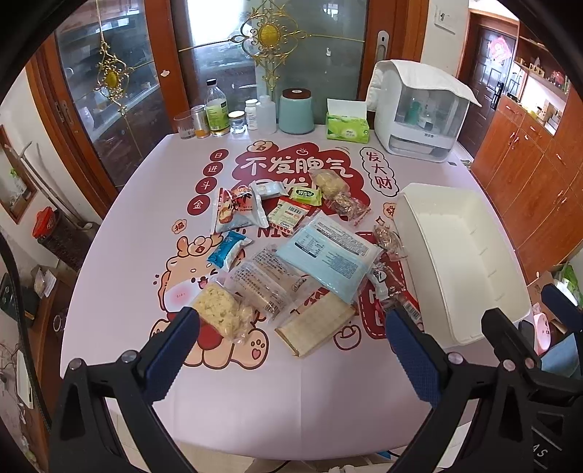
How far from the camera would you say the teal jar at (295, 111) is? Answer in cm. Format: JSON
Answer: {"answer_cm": 56.9}
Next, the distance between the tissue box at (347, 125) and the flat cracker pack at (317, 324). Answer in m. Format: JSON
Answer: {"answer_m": 0.553}
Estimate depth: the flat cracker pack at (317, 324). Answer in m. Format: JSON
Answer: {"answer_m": 0.315}
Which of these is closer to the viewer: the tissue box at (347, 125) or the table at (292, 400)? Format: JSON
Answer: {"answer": "table"}
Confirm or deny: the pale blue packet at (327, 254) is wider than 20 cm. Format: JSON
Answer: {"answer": false}
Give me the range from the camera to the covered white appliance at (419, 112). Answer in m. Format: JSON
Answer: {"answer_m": 0.464}
